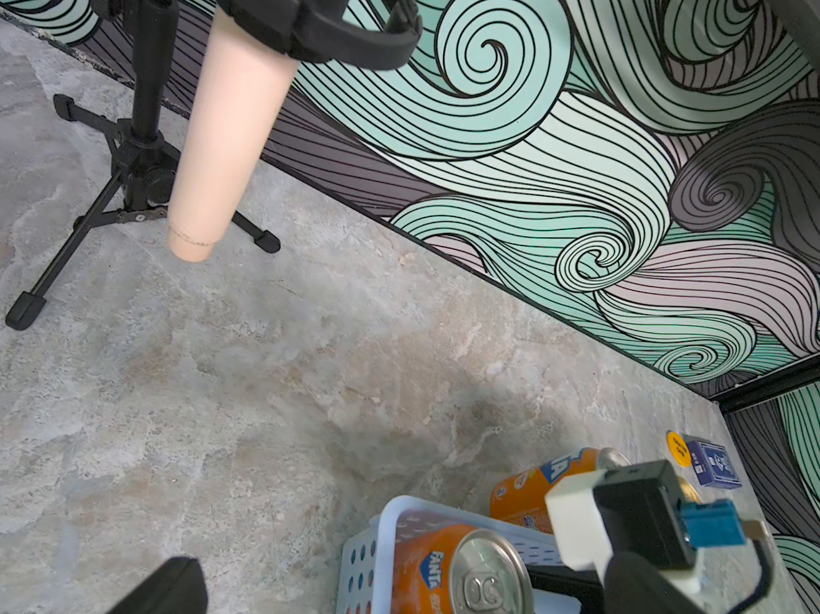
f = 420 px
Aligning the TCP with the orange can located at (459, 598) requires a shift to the right.
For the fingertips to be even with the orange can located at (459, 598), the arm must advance 2.4 inches.
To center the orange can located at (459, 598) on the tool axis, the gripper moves 1.0 inches to the right and 4.1 inches down.
